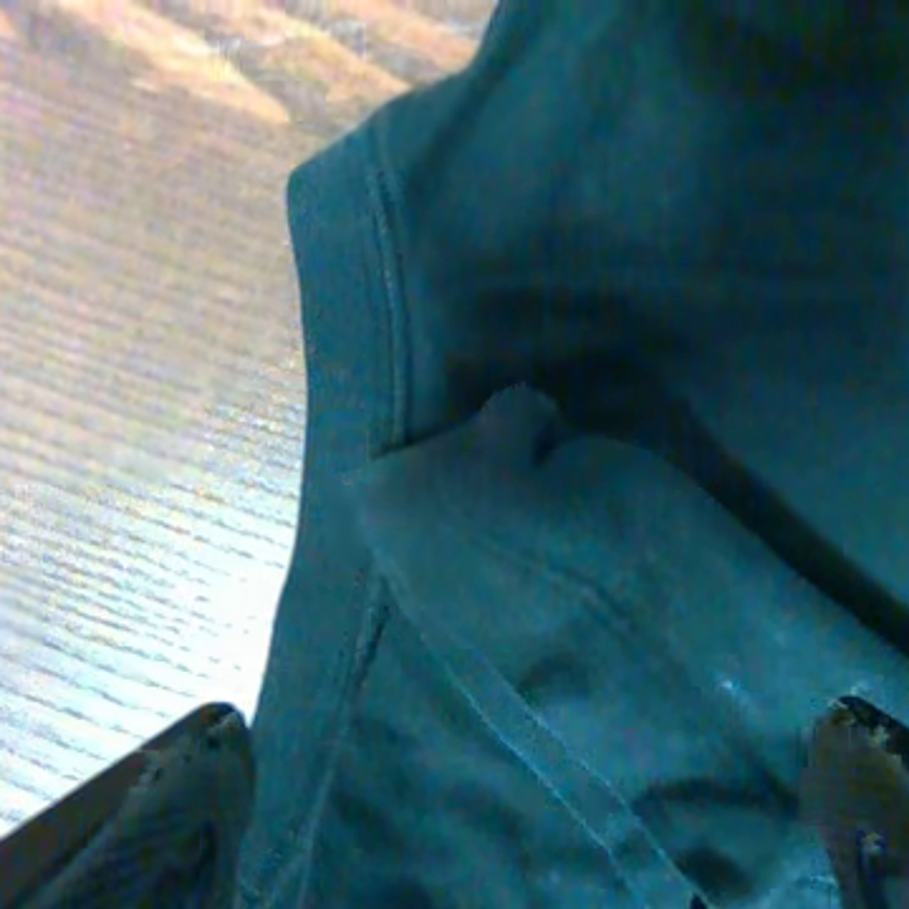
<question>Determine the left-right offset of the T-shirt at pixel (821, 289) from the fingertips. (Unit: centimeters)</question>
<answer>right by 5.9 centimeters</answer>
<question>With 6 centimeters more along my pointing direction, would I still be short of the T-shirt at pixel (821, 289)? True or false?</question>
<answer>true</answer>
